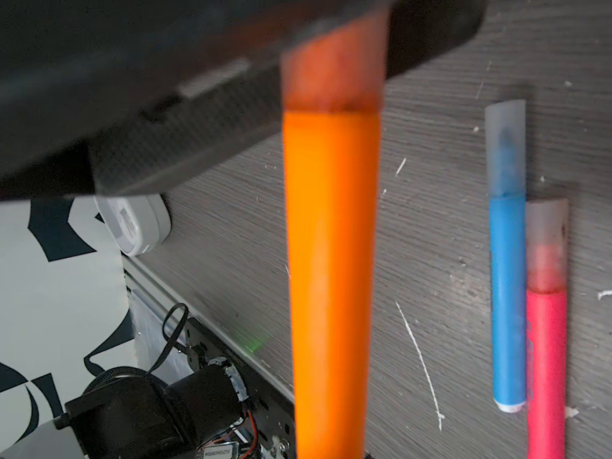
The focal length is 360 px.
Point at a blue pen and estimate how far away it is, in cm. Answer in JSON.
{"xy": [504, 115], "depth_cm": 14.5}
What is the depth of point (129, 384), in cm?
31.1
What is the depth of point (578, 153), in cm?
14.2
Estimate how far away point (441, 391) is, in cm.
21.6
